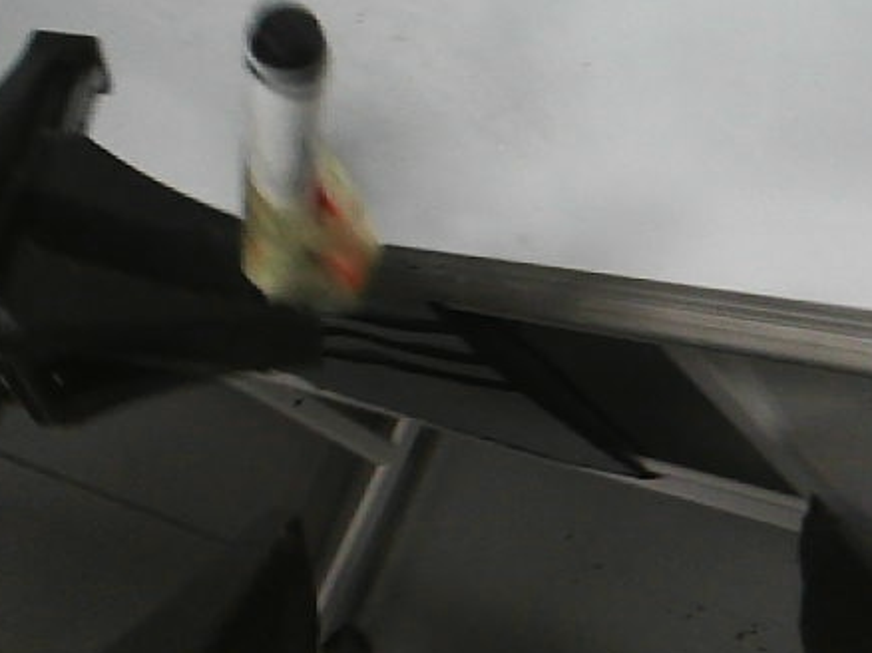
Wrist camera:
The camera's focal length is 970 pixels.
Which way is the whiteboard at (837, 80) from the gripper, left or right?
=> Right
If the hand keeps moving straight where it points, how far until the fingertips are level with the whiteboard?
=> ~6.0 inches
